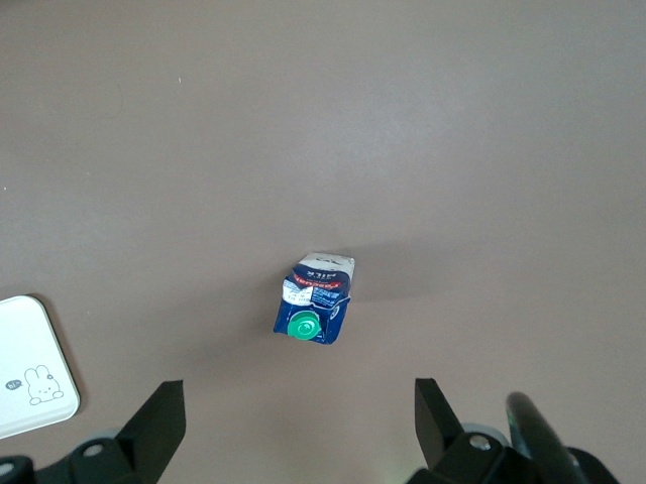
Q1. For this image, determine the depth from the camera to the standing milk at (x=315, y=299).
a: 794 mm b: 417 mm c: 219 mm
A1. b

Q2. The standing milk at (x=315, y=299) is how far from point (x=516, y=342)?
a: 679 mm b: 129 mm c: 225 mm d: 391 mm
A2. d

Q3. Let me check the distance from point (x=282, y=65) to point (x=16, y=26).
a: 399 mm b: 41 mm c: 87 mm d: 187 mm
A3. a

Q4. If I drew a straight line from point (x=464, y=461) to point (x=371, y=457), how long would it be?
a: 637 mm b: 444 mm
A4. a

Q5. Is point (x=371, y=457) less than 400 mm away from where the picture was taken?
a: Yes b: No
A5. b

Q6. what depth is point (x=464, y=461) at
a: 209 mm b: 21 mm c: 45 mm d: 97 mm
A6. d

